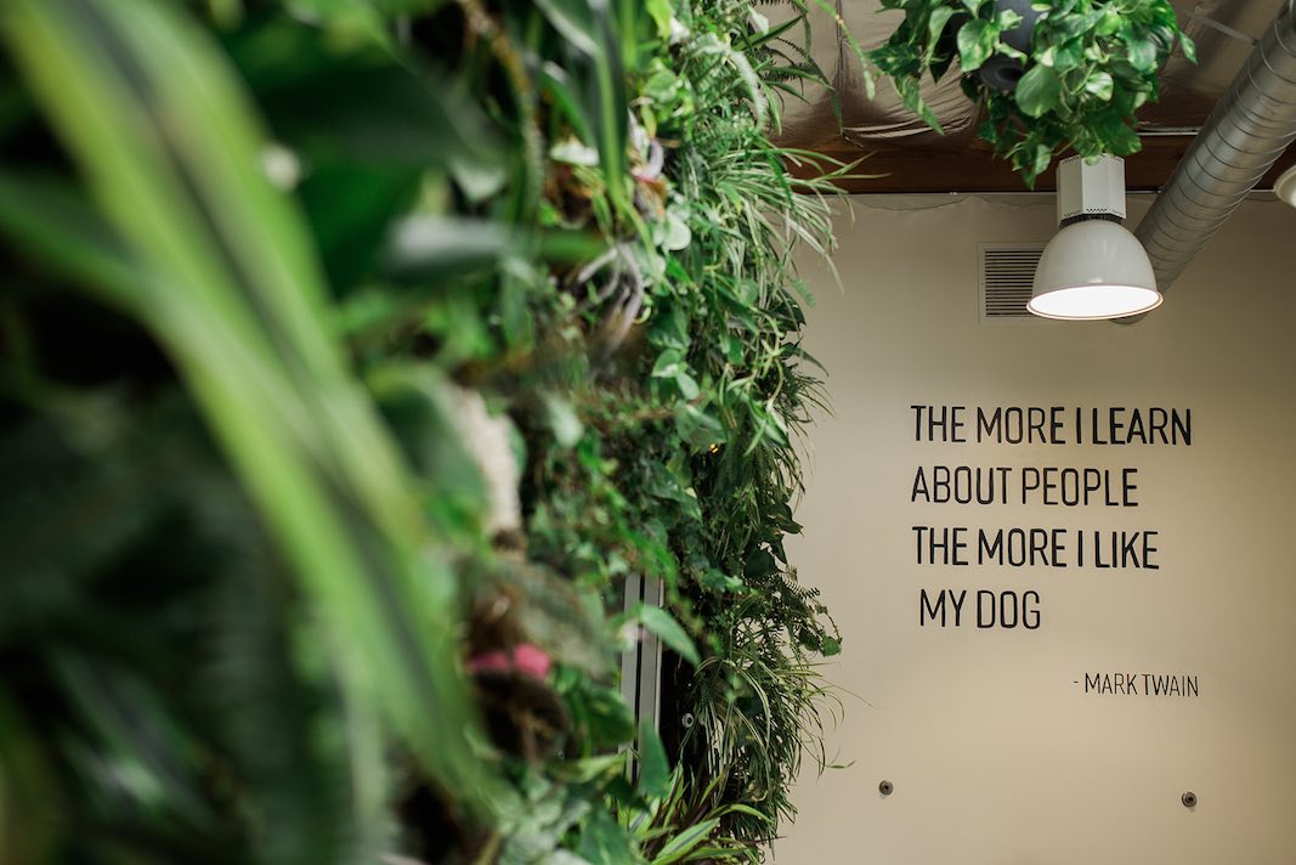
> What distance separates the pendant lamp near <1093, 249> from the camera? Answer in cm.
436.9 centimetres
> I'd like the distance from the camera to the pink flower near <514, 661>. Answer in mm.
1556 millimetres
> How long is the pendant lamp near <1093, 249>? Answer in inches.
16.4 inches
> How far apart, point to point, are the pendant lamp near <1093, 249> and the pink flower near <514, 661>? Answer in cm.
318.7 centimetres
